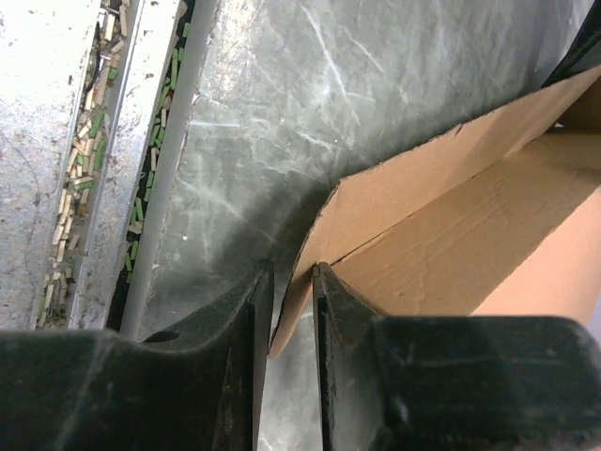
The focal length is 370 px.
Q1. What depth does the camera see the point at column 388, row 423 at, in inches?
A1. about 1.1 inches

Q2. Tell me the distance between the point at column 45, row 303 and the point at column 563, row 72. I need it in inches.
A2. about 11.8 inches

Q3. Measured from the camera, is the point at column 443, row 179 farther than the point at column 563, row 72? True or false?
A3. false

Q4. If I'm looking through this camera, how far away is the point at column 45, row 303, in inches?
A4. about 4.5 inches

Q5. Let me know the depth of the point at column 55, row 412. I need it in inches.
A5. about 1.2 inches

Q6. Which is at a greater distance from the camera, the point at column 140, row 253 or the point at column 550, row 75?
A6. the point at column 550, row 75

